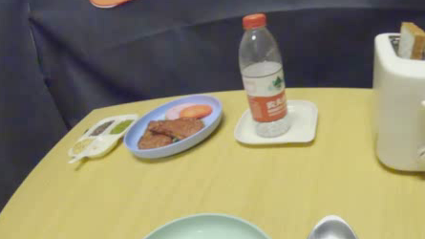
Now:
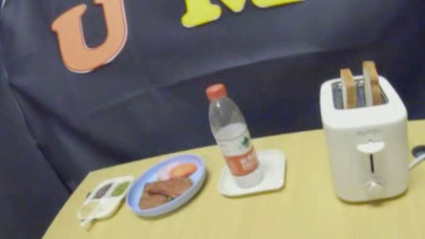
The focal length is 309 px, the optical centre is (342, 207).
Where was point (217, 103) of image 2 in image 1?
[252, 35]
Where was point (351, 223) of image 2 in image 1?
[393, 195]
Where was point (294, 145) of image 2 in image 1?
[328, 101]
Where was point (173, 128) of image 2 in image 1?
[193, 71]
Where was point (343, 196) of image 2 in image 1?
[386, 162]
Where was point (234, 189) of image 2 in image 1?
[253, 137]
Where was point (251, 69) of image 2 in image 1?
[292, 16]
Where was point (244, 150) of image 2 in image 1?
[274, 92]
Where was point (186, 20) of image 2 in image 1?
out of view
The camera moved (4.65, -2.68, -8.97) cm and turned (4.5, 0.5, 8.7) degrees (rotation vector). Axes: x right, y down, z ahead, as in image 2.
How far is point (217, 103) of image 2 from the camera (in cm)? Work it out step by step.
In image 1: (252, 35)
Lens distortion: too large to triangulate
Estimated depth ≈ 45.7 cm
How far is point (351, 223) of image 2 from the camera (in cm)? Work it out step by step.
In image 1: (393, 195)
Lens distortion: small
Without the rotation = (393, 195) rotated by (-4.5, -0.5, -8.7) degrees = (390, 212)
Shift in x = 390 − 351 = 39 px
Pixels from centre = 390 − 342 = 48 px
Depth = (focal length × move right − pixels from centre × move ahead) ÷ shift = (309 × 4.65 − 48 × (-8.97)) ÷ 39 = (1436.85 − (-430.56)) ÷ 39 = 1867.41 ÷ 39 = 47.9 cm
